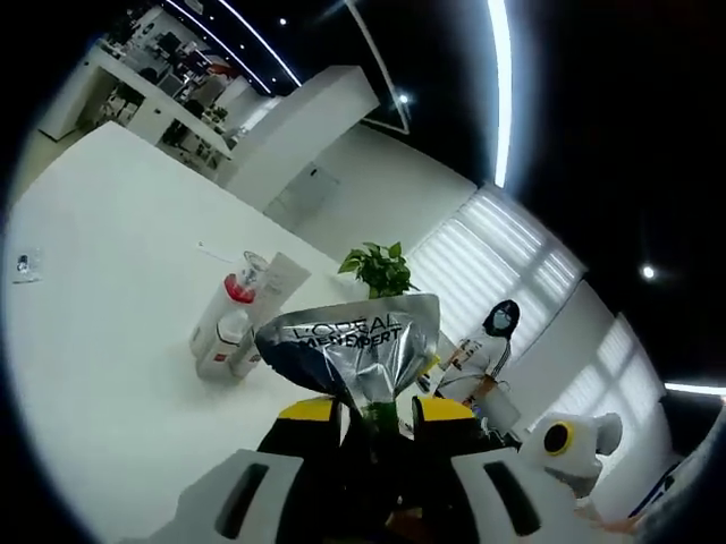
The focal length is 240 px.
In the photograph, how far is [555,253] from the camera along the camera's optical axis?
2.181 meters

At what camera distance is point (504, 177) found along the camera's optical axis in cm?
202.5

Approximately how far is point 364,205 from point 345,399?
315.0 centimetres

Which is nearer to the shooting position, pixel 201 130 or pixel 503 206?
pixel 201 130

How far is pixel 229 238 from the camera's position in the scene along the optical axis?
599 mm

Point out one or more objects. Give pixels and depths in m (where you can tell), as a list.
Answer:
- tube (352, 346): 0.110 m
- table (102, 340)

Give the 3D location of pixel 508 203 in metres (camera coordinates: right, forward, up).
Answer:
(1.639, 2.470, 1.025)

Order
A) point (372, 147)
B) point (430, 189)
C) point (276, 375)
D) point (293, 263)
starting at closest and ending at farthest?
point (293, 263) → point (276, 375) → point (430, 189) → point (372, 147)

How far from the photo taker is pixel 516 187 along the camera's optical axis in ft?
7.816

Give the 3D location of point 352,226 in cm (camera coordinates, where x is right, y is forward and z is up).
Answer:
(-28.5, 302.0, 79.0)

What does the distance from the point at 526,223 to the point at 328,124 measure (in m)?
2.679

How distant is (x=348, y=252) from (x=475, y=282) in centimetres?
155.2

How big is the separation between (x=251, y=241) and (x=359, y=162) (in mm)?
3079

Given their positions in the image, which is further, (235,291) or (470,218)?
(470,218)

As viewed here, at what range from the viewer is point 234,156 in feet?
7.291

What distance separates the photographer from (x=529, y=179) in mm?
2118

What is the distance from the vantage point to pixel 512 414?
153.5cm

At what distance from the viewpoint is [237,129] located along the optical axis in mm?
2990
